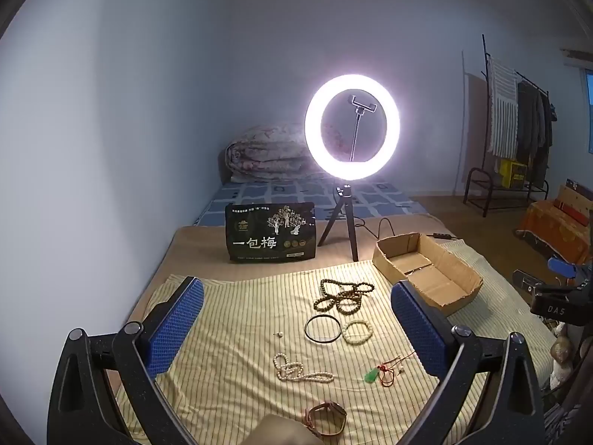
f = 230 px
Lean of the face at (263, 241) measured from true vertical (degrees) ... 23
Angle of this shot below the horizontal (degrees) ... 25
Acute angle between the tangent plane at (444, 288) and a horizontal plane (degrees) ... 4
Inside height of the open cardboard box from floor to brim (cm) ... 6
